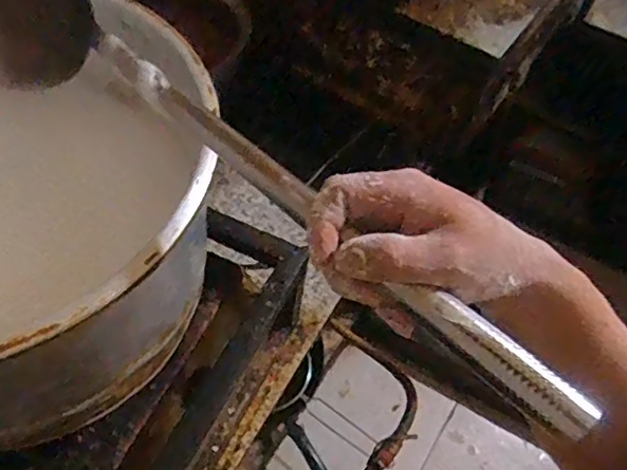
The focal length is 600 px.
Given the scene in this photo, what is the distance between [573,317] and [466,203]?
0.106m

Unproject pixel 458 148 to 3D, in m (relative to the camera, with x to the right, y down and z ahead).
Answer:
(0.267, -0.160, 1.163)

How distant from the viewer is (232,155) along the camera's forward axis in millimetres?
354

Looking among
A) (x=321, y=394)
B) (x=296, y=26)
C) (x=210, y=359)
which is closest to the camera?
(x=210, y=359)

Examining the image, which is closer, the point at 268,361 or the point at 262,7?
the point at 268,361

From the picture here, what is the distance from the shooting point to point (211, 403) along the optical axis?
2.202ft

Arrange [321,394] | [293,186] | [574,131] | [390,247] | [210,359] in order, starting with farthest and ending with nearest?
[574,131] > [321,394] > [210,359] > [293,186] > [390,247]

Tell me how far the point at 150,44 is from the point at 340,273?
0.295m

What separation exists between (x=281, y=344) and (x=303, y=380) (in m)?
0.612

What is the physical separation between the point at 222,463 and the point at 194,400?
0.297 feet

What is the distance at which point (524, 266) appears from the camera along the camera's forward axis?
0.330 metres

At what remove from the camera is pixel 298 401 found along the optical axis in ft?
4.379

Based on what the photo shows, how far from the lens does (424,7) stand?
87.7cm

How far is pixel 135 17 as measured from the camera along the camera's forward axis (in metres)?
0.504

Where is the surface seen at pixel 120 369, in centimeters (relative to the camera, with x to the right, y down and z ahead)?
(-15.4, 10.7, 45.7)

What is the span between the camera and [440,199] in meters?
0.316

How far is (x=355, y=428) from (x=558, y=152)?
35.72 inches

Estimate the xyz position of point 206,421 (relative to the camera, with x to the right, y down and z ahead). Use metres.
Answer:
(-0.123, 0.215, 0.664)

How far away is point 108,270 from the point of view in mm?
699

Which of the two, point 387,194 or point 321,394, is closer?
point 387,194

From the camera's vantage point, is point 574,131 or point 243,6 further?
point 574,131

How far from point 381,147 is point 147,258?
0.776m

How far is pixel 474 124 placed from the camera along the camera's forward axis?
1073 millimetres
